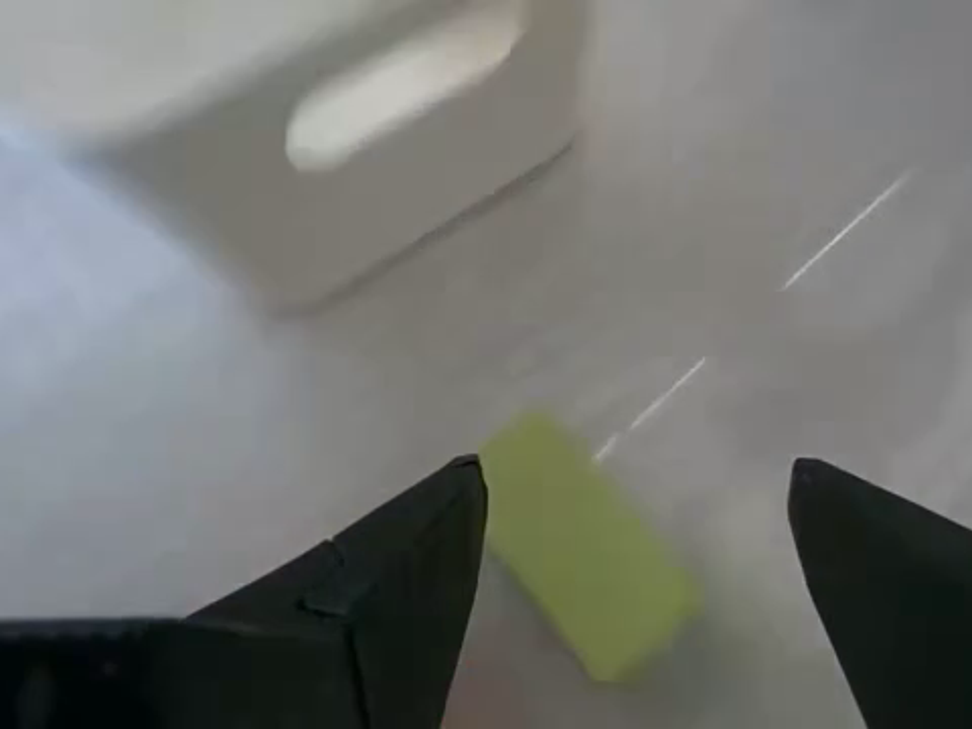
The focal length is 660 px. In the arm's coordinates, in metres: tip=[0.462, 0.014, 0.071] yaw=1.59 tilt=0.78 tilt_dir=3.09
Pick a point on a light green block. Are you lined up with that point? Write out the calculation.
Light green block: pixel (586, 545)
Spot straight below the gripper: (611, 536)
Offset right in the image: about -0.006 m
Offset up in the image: about -0.002 m
Image right, in the arm's axes = (cos(yaw), sin(yaw)) = (cos(1.59), sin(1.59)) = (-0.019, 1.000)
Image up, in the arm's axes = (-sin(yaw), cos(yaw)) = (-1.000, -0.019)
Move = offset right * image right + offset up * image up = -0.006 * (-0.019, 1.000) + (-0.002) * (-1.000, -0.019) = (0.002, -0.006) m
New position = tip + move = (0.462, 0.014) + (0.002, -0.006) = (0.464, 0.008) m
Length of the move = sqrt(0.002^2 + (-0.006)^2) = 0.006 m
Lined up (within 0.02 m)? 0.006 < 0.02, so yes
